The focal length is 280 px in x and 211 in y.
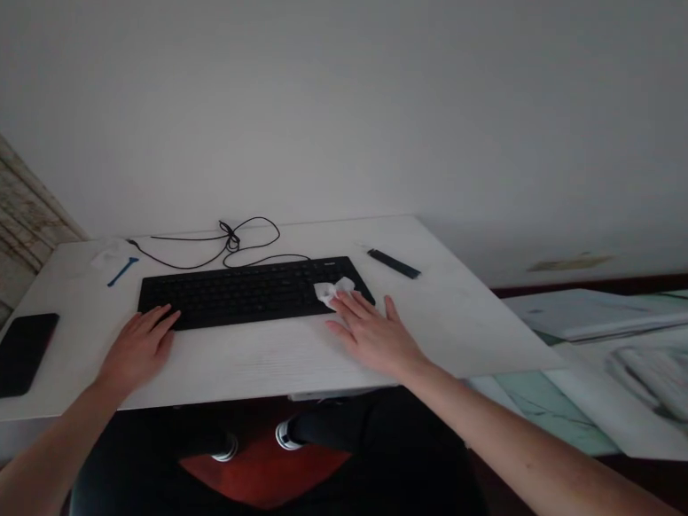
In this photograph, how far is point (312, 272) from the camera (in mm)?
551

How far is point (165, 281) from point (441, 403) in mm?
465

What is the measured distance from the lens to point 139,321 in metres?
0.374

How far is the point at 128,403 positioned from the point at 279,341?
23.4cm

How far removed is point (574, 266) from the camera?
1.302m

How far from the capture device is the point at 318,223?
71.7 centimetres

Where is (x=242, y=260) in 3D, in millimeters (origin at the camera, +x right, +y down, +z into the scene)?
(-208, 9, 557)

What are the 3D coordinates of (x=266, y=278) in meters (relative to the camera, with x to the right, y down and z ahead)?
(-0.145, 0.053, 0.518)

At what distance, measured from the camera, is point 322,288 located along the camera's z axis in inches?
20.20

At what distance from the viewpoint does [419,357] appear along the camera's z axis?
1.420 ft

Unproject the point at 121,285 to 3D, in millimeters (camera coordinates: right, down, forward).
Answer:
(-431, 81, 449)

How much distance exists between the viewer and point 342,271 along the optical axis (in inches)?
22.60

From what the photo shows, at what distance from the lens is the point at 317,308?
0.501m

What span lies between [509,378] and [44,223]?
1.105m

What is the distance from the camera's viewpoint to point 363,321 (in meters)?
0.464

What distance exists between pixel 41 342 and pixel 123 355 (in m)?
0.193
